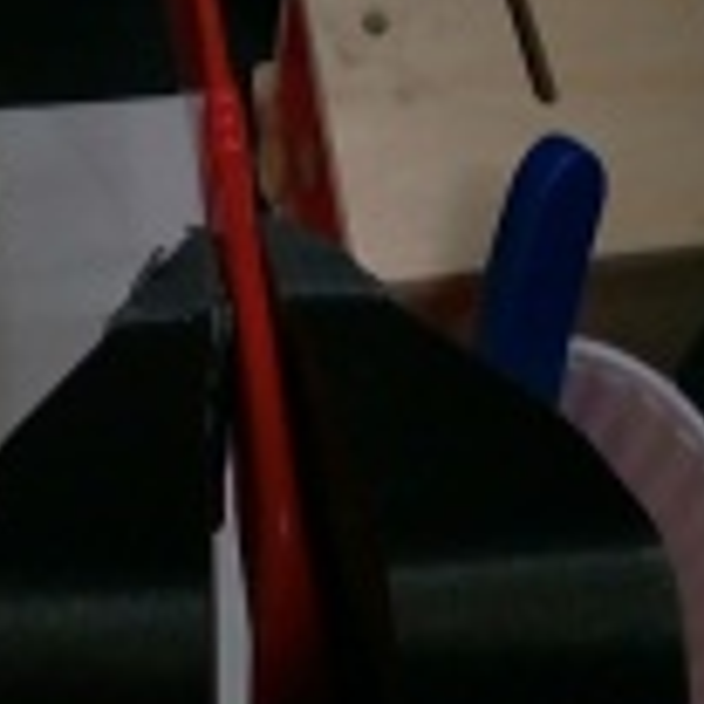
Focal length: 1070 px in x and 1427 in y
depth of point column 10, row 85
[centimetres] Looks like 44.6 centimetres.
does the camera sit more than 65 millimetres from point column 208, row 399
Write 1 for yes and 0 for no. 1
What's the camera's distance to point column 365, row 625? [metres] I'd say 0.086 metres.
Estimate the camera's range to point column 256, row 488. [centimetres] That's 10.4 centimetres.
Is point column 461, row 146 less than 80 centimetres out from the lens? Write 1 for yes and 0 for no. 1
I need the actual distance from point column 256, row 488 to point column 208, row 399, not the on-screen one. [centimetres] They're about 1.1 centimetres apart.
